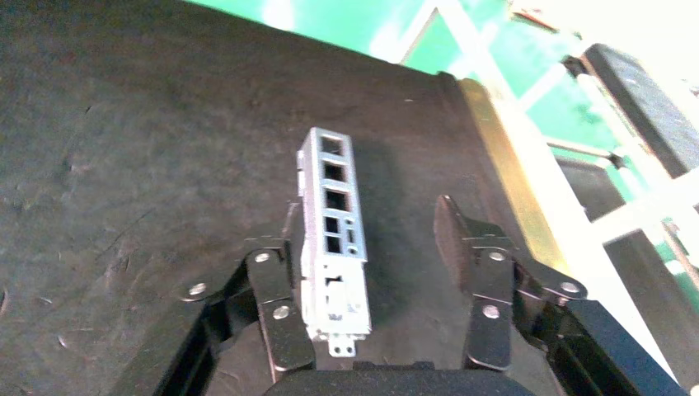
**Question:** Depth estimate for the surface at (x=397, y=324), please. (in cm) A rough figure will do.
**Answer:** 21

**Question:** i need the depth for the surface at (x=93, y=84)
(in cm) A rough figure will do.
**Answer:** 19

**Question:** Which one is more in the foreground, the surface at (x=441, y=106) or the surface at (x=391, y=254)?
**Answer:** surface at (x=391, y=254)

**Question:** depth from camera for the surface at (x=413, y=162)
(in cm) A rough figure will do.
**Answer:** 29

